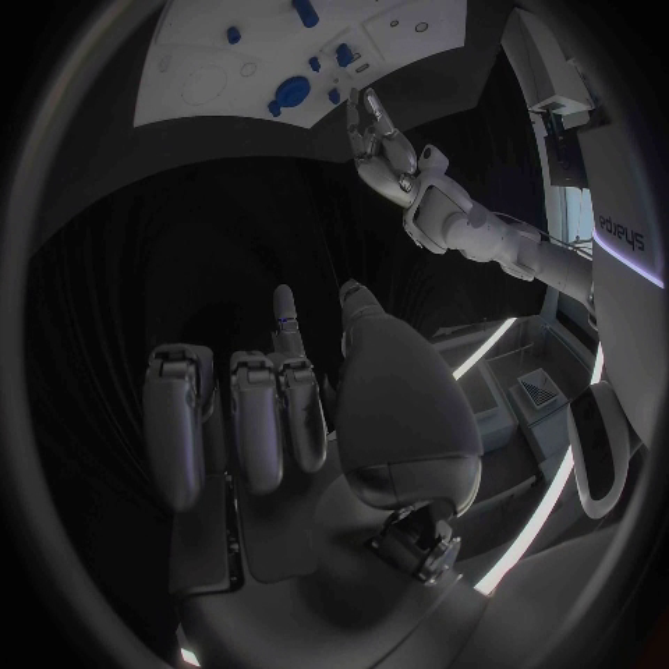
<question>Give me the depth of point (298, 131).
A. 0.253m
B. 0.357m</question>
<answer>B.</answer>
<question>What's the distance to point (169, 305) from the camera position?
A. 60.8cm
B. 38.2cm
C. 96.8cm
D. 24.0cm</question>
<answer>A.</answer>
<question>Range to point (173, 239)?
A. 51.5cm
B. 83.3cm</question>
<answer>A.</answer>
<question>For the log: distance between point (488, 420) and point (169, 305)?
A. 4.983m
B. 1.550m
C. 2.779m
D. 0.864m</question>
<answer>C.</answer>
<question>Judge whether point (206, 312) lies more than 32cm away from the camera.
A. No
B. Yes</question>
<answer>B.</answer>
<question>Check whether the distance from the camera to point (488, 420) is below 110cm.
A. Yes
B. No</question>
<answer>B.</answer>
